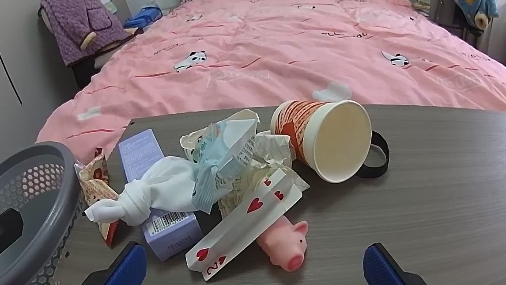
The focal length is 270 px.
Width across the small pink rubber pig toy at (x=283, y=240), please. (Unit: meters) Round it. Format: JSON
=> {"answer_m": 0.04}
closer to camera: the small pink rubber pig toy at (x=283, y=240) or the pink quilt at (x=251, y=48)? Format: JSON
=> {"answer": "small pink rubber pig toy"}
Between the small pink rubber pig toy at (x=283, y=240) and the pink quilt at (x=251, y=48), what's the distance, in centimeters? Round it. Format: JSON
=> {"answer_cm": 64}
